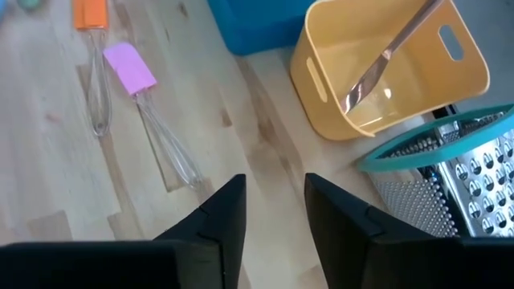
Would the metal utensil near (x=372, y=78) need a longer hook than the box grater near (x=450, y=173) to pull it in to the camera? Yes
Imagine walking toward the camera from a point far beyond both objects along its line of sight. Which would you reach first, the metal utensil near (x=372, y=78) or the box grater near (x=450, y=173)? The metal utensil
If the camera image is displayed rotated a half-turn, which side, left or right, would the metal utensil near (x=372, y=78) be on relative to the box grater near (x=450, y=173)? Right
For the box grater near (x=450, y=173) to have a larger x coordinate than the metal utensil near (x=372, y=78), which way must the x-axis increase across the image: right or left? Right
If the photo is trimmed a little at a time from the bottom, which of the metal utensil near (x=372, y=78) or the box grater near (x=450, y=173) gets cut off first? The box grater
